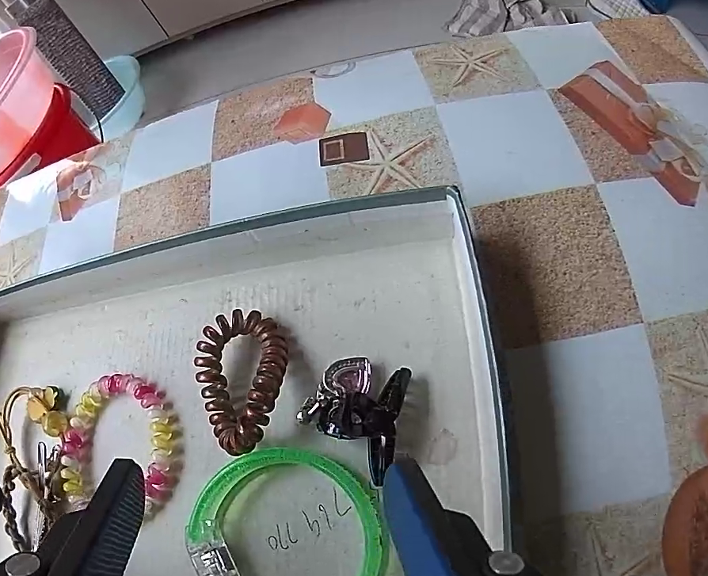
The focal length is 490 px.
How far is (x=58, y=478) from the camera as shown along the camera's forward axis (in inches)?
7.57

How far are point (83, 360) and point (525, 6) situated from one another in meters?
1.237

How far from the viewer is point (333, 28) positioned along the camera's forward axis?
3.786 ft

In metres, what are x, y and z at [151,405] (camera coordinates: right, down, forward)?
(-0.088, 0.051, 0.196)

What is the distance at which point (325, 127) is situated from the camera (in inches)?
10.04

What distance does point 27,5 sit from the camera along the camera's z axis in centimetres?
85.2

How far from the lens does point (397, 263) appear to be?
210 millimetres

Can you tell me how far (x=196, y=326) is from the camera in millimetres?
216

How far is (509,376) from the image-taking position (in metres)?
0.182

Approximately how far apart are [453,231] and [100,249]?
197 mm

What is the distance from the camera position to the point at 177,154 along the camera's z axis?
27.5cm

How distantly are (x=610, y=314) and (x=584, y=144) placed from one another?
87 mm

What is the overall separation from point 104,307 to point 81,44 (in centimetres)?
110.5

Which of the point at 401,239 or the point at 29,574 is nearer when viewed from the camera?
the point at 29,574

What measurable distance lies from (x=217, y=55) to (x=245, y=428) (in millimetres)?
1294

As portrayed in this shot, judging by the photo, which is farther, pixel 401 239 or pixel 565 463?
pixel 401 239

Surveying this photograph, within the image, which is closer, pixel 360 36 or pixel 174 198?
pixel 174 198

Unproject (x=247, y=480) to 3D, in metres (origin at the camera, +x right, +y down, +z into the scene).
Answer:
(-0.041, 0.076, 0.179)

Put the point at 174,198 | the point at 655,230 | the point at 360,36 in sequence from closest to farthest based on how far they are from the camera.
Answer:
the point at 655,230 → the point at 174,198 → the point at 360,36

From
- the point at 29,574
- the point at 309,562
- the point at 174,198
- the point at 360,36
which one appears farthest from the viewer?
the point at 360,36

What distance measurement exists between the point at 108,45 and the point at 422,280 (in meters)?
1.394

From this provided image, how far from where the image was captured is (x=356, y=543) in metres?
0.163

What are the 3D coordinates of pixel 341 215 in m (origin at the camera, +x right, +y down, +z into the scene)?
(-0.004, -0.029, 0.194)
